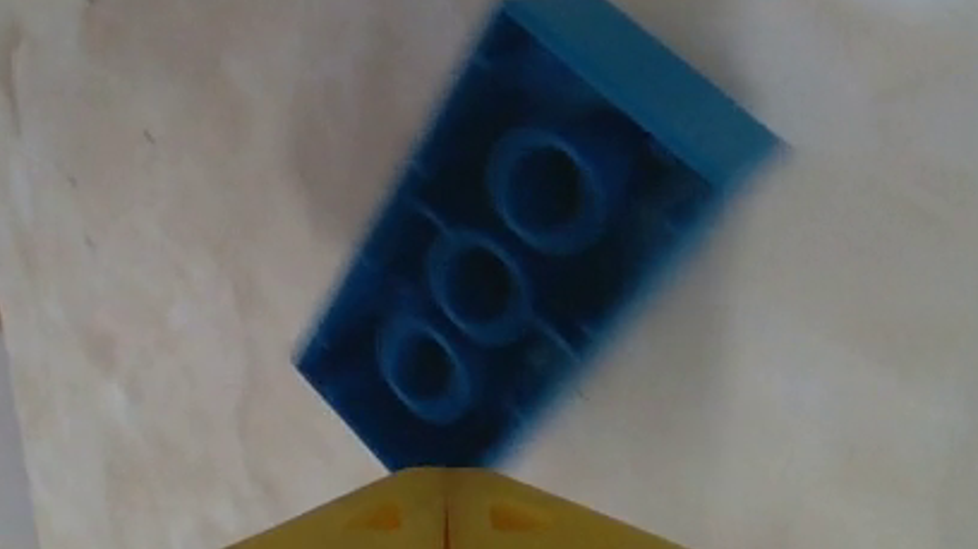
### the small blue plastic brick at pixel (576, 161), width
around 0.030 m

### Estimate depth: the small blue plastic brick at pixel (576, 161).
around 0.100 m

